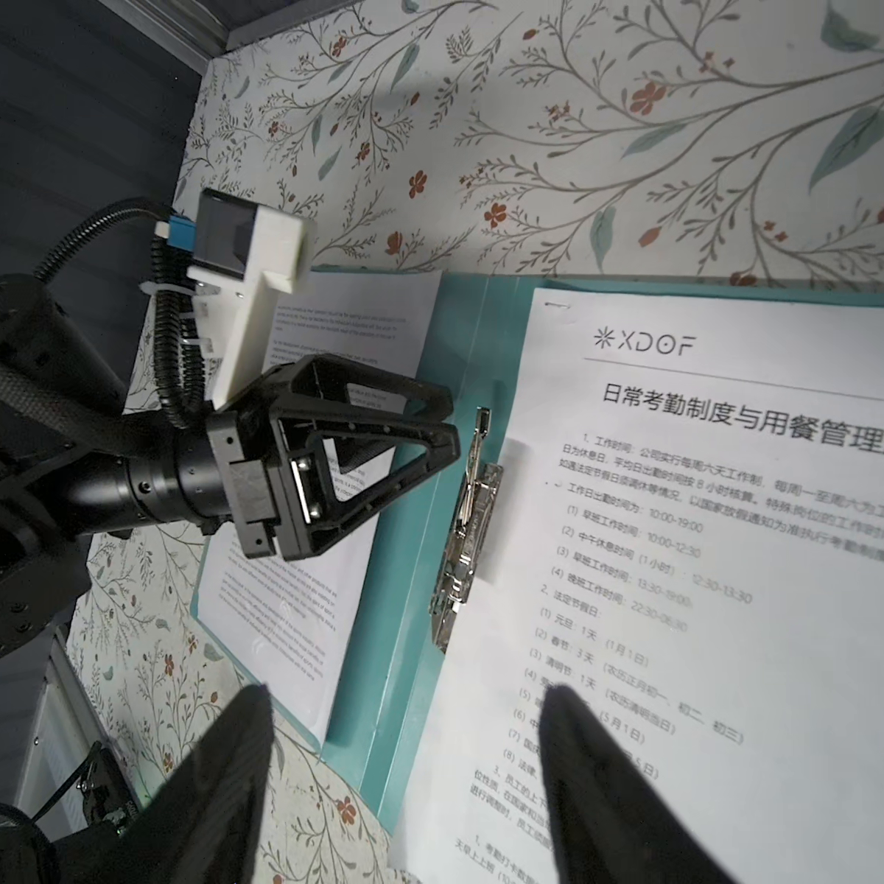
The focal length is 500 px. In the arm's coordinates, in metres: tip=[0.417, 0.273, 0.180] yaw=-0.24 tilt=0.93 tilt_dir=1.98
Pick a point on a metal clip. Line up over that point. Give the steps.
Metal clip: pixel (484, 474)
Where the gripper would land: (636, 621)
Gap right in the picture ~ -0.073 m
Gap up in the picture ~ 0.069 m
Picture right, in the arm's axes = (cos(yaw), sin(yaw)) = (cos(-0.24), sin(-0.24)) = (0.971, -0.238)
Picture up, in the arm's axes = (-sin(yaw), cos(yaw)) = (0.238, 0.971)
Move = gap right * picture right + gap up * picture up = -0.073 * (0.971, -0.238) + 0.069 * (0.238, 0.971) = (-0.054, 0.084) m
Target = tip + move = (0.417, 0.273) + (-0.054, 0.084) = (0.363, 0.357) m
Distance to move = sqrt((-0.054)**2 + 0.084**2) = 0.100 m
Lined up before the move (within 0.02 m)? 0.100 >= 0.02, so no
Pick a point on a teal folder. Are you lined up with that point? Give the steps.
Teal folder: pixel (484, 305)
Where the gripper would land: (636, 621)
Gap right in the picture ~ -0.068 m
Gap up in the picture ~ 0.161 m
Picture right, in the arm's axes = (cos(yaw), sin(yaw)) = (cos(-0.24), sin(-0.24)) = (0.971, -0.238)
Picture up, in the arm's axes = (-sin(yaw), cos(yaw)) = (0.238, 0.971)
Move = gap right * picture right + gap up * picture up = -0.068 * (0.971, -0.238) + 0.161 * (0.238, 0.971) = (-0.028, 0.173) m
Target = tip + move = (0.417, 0.273) + (-0.028, 0.173) = (0.389, 0.446) m
Distance to move = sqrt((-0.028)**2 + 0.173**2) = 0.175 m
Lined up (within 0.02 m)? 0.175 >= 0.02, so no
